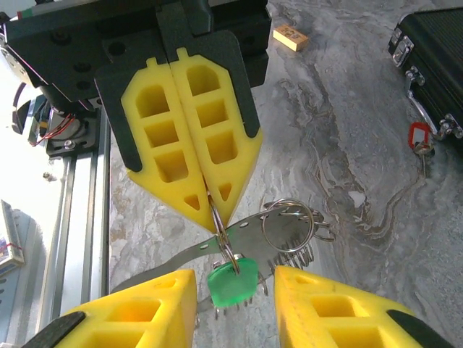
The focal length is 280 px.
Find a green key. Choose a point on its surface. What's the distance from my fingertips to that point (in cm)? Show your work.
Where the fingertips would meet: at (235, 281), depth ≈ 9.3 cm
Green key: at (230, 288), depth ≈ 11.0 cm
Ahead = object depth − fingertip depth = 11.0 − 9.3 = 1.7 cm
Right of the fingertips ≈ -0.2 cm
Down from the fingertips ≈ 0.9 cm
Distance = √(ahead² + right² + down²) = √(1.7² + (-0.2)² + 0.9²) = 1.9 cm
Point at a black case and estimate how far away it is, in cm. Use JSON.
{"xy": [427, 40], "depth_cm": 37.8}
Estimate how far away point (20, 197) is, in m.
0.360
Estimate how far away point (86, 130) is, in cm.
40.8
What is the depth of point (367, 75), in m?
0.444
